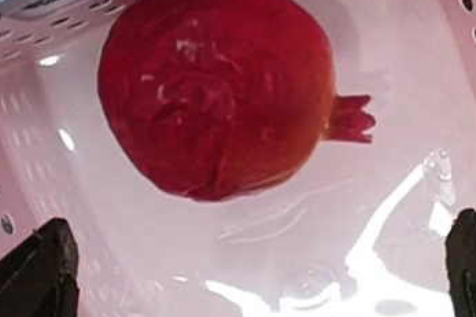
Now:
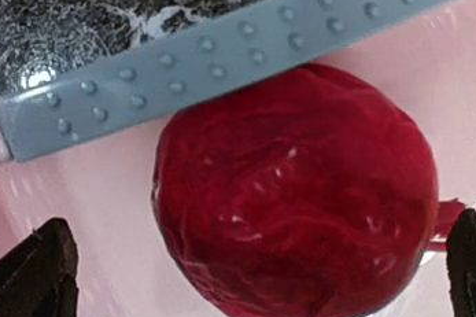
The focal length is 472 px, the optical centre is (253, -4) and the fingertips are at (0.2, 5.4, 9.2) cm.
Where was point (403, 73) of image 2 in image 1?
out of view
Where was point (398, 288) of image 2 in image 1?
[292, 152]
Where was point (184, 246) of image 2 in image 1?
[112, 109]
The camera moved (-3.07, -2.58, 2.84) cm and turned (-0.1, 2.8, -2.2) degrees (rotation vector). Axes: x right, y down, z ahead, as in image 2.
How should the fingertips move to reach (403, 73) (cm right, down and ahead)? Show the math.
Same point in image 1: out of view, so can't triangulate
Depth by eye ~ 15.4 cm
Right of the camera ~ 5.1 cm
Down from the camera ~ 2.6 cm
Offset = (right, down, depth) - fingertips = (5.1, 2.6, 15.4) - (0.2, 5.4, 9.2) = (4.9, -2.8, 6.2) cm
Between the fingers? no
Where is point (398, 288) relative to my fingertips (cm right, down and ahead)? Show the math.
Same point in image 1: (292, 152)
Lens distortion: too large to triangulate
Depth by eye ~ 9.1 cm
Right of the camera ~ 3.4 cm
Down from the camera ~ 6.8 cm
Offset = (right, down, depth) - fingertips = (3.4, 6.8, 9.1) - (0.2, 5.4, 9.2) = (3.2, 1.4, -0.1) cm
Between the fingers? maybe
